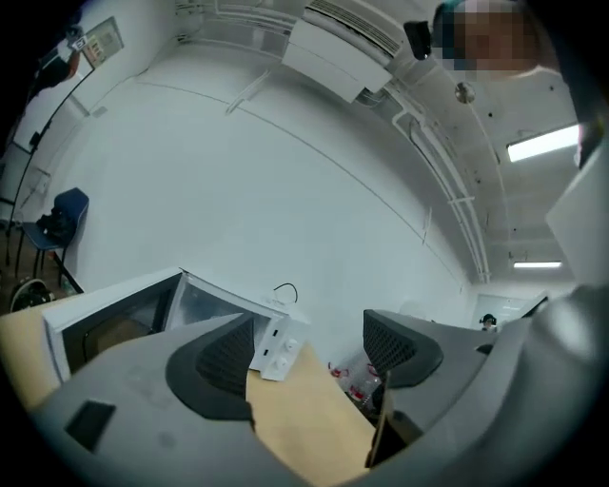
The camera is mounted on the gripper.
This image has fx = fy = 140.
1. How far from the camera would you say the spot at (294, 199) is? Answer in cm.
98.9 centimetres
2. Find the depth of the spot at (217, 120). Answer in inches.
31.1 inches
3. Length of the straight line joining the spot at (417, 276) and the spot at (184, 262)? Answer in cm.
231.2 centimetres
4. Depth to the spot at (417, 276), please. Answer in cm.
153.4 centimetres
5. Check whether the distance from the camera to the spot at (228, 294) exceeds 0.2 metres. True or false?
True
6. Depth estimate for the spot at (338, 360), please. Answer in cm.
104.7 centimetres
